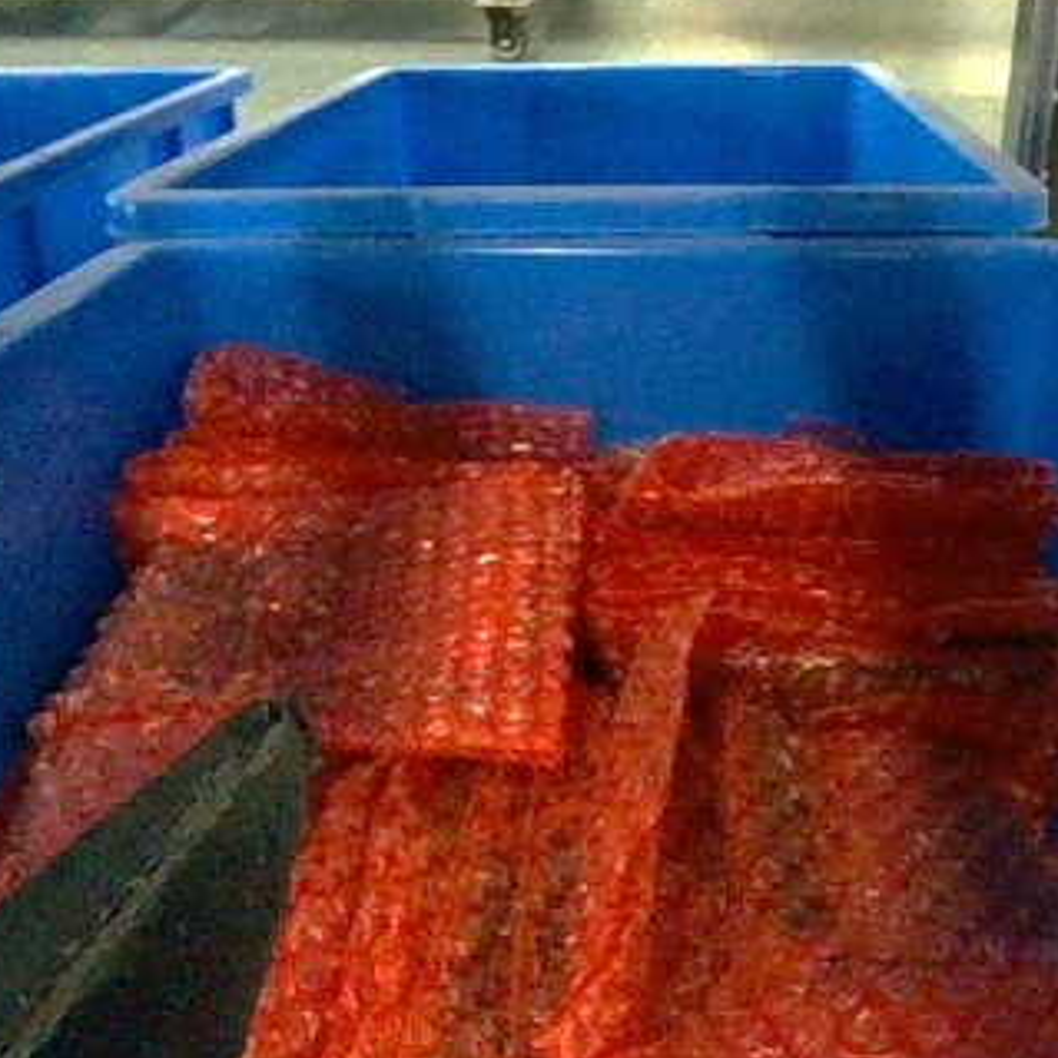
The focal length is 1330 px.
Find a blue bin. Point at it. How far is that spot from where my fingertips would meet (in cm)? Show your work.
Where the fingertips would meet: at (835, 731), depth ≈ 10.1 cm
Blue bin: at (764, 147), depth ≈ 93.1 cm
Ahead = object depth - fingertip depth = 93.1 - 10.1 = 83.0 cm
Right of the fingertips ≈ 2.4 cm
Down from the fingertips ≈ -22.2 cm
Distance = sqrt(ahead^2 + right^2 + down^2) = sqrt(83.0^2 + 2.4^2 + (-22.2)^2) = 86.0 cm
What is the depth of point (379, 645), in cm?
35.0
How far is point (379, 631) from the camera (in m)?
0.356
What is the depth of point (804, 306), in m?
0.484
